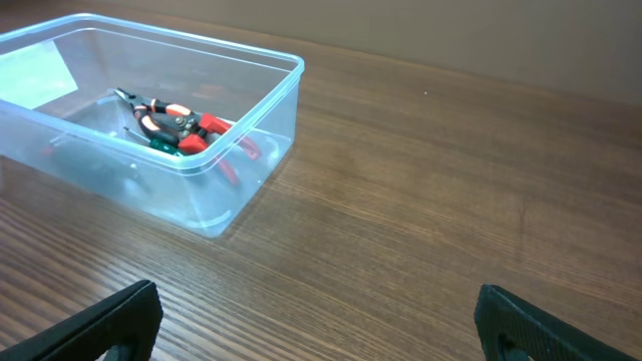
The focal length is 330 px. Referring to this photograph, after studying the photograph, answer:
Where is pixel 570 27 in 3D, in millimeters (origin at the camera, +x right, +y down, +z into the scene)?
(366, -221, 468)

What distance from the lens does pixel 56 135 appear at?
0.859 ft

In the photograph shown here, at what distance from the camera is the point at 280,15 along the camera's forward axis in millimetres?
626

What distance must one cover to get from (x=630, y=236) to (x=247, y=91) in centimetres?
41.4

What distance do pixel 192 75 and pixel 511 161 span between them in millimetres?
395

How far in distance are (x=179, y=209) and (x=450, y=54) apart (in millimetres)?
506

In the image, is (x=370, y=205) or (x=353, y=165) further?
(x=353, y=165)

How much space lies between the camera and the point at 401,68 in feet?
1.821

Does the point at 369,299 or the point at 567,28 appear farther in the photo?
the point at 567,28

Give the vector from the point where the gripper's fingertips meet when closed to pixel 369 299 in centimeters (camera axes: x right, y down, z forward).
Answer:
(4.0, 5.7, 15.5)

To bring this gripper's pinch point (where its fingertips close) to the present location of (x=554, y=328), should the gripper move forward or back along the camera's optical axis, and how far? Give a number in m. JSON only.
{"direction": "back", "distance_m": 0.028}

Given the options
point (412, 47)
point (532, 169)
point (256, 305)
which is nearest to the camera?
point (256, 305)

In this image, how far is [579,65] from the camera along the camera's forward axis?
1.614 ft

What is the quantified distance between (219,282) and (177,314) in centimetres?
3.6

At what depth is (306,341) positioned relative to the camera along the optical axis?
0.225 m

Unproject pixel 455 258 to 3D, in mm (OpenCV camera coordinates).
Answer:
(119, 68, 279)

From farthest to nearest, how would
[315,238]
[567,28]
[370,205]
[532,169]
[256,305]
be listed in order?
[567,28], [532,169], [370,205], [315,238], [256,305]

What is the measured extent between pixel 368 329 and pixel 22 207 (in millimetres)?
331

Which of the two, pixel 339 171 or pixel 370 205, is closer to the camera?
pixel 370 205

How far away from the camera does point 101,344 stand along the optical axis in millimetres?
70

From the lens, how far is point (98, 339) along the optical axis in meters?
0.069

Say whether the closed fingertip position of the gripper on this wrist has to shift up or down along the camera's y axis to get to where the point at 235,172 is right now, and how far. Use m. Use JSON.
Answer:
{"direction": "up", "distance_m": 0.040}

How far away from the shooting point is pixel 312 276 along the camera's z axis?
26.2 cm

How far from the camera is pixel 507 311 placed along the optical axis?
0.080m

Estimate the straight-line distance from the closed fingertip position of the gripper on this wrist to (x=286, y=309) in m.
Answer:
0.161

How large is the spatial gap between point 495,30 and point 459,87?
10.2 cm

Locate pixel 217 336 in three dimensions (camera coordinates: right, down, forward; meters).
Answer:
(-0.070, 0.110, 0.225)
